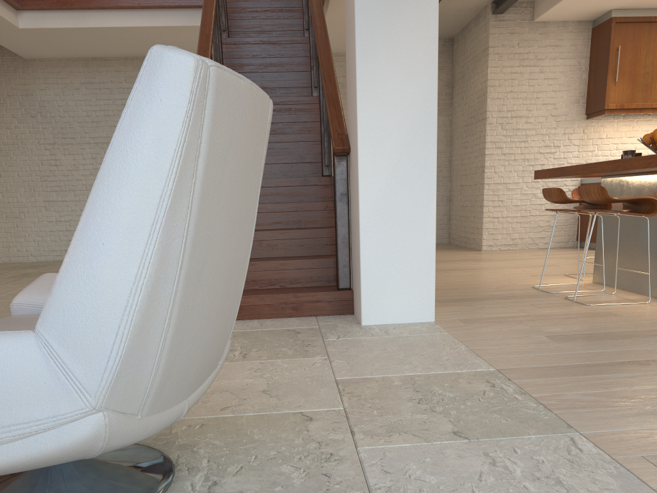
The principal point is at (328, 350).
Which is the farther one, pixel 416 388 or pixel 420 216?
pixel 420 216

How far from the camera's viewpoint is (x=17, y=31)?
22.2 ft

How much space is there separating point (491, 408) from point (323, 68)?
3.08m

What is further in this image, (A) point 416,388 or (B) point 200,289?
(A) point 416,388

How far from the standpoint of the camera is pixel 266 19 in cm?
634

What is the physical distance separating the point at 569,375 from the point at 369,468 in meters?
1.17

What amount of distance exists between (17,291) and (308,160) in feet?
10.2

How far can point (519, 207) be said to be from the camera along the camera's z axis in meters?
7.54

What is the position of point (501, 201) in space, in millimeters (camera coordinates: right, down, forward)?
(2321, -1998, 7508)

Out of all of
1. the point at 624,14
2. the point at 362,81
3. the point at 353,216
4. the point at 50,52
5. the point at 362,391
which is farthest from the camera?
the point at 50,52

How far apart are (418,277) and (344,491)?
2094 mm

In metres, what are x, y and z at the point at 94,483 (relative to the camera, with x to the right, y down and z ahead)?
(-0.59, 0.33, 1.41)

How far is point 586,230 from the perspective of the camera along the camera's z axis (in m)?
7.46

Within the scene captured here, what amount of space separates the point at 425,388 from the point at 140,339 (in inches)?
54.4

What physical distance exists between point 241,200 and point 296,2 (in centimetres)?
648

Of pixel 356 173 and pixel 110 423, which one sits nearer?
pixel 110 423

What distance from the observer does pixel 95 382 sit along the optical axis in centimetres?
101

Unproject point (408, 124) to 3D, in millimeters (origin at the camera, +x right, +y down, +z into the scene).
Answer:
(441, -1248, 3090)

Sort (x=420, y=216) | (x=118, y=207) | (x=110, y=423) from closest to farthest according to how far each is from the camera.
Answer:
1. (x=118, y=207)
2. (x=110, y=423)
3. (x=420, y=216)

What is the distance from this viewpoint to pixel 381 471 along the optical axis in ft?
5.04

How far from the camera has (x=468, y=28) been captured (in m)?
7.69

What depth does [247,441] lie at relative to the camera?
1.76 m

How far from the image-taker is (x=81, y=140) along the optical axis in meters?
8.32
